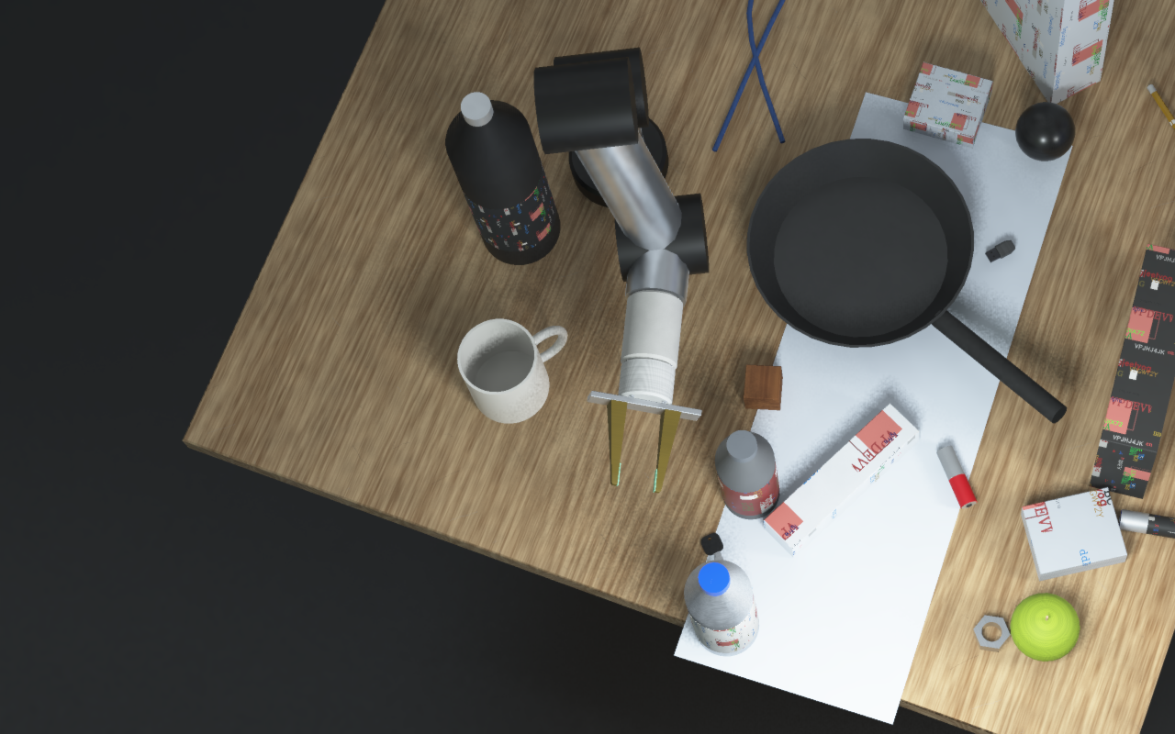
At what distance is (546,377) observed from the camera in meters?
2.66

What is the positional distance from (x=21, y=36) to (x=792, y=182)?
1691 mm

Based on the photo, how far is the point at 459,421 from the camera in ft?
8.79

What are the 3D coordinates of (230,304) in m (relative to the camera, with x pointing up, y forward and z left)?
(0.094, 3.733, 0.533)

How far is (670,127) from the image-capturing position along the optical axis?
108.96 inches

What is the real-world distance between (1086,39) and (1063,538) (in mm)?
522

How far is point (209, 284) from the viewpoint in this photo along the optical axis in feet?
12.29

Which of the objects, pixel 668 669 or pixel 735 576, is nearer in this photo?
pixel 735 576

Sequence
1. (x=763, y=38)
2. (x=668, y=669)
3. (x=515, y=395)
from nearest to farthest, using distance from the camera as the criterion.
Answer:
1. (x=515, y=395)
2. (x=763, y=38)
3. (x=668, y=669)

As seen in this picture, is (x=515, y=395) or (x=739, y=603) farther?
(x=515, y=395)

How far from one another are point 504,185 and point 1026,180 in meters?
0.58

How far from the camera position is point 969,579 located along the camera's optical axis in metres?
2.56

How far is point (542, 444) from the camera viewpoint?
266.0 centimetres

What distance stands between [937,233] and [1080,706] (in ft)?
1.74

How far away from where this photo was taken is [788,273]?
2688mm

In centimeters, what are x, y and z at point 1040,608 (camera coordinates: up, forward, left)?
(-24.0, 247.5, -44.9)

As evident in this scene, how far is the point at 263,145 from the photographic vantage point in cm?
381.6

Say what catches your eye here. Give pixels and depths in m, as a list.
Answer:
- mug (507, 368): 2.690 m
